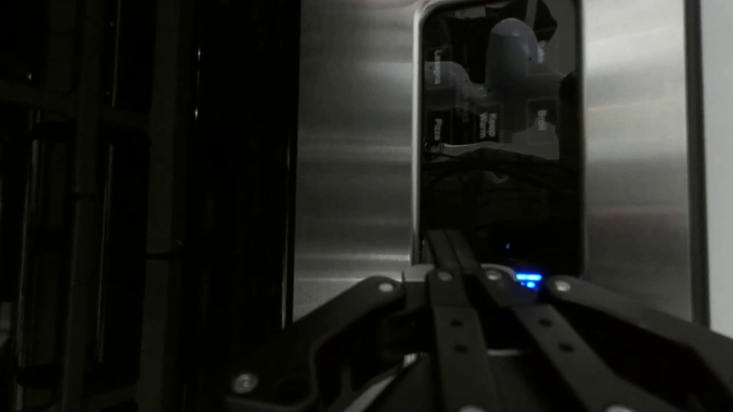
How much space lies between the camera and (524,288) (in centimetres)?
12.0

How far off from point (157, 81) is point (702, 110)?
0.259 m

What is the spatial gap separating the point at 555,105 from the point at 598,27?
32mm

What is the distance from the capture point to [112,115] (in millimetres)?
218

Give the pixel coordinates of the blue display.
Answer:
(528, 280)

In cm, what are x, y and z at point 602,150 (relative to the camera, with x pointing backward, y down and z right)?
(-15.9, -2.2, 8.8)

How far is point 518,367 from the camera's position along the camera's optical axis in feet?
0.300

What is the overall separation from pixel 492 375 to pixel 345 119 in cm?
14.8

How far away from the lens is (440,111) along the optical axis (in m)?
0.185

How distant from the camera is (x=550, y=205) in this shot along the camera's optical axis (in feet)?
0.546

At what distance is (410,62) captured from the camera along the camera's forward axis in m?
0.190

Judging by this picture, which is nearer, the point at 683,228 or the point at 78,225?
the point at 683,228

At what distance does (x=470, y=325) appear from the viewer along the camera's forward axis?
9.6 centimetres

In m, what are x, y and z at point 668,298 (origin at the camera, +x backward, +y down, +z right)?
(-0.148, 0.032, 0.105)

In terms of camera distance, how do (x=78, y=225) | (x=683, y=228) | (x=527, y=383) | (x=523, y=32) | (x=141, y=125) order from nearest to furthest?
(x=527, y=383) → (x=683, y=228) → (x=523, y=32) → (x=78, y=225) → (x=141, y=125)

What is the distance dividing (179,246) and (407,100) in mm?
156

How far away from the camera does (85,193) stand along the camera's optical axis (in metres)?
0.205

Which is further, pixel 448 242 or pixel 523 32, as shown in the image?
pixel 523 32
